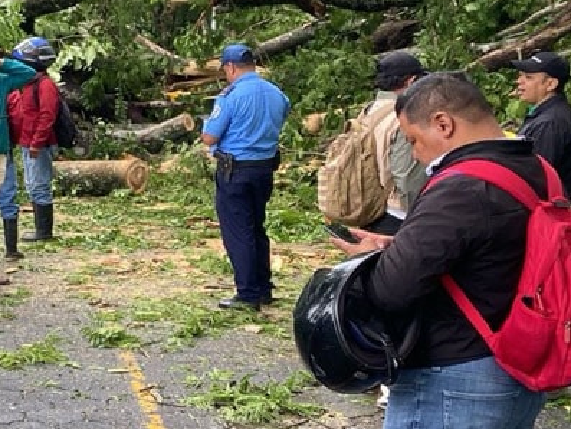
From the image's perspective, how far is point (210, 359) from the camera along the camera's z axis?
22.5 ft

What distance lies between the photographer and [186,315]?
25.9 ft

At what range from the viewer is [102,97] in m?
15.9

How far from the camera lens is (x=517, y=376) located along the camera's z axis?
2.85 metres

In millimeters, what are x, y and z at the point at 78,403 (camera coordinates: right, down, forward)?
(-1122, 1027, 5838)

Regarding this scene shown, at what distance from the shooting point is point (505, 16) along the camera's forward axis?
1395 cm

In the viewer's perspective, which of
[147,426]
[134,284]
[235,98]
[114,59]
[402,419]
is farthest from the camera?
[114,59]

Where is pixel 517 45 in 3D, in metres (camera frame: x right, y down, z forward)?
(2.76, -2.01, 12.63)

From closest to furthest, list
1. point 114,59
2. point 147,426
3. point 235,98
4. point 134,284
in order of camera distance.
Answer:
1. point 147,426
2. point 235,98
3. point 134,284
4. point 114,59

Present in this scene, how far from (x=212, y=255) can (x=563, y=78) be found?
206 inches

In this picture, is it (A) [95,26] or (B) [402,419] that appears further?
(A) [95,26]

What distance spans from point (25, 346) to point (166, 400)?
4.66ft

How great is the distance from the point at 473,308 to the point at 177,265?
7.22 m

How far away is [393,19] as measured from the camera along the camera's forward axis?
15441 millimetres

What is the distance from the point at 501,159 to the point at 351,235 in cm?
69

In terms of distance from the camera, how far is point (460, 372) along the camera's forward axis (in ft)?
9.48

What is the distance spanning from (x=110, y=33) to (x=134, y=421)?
1063 cm

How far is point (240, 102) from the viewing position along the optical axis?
770 cm

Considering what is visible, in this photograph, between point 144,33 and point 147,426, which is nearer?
point 147,426

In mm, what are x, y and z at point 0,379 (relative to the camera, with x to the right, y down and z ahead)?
(-1645, 953, 6245)

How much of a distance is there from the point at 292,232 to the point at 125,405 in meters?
6.05

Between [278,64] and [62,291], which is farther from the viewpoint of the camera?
[278,64]

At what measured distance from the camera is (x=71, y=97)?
51.4 feet
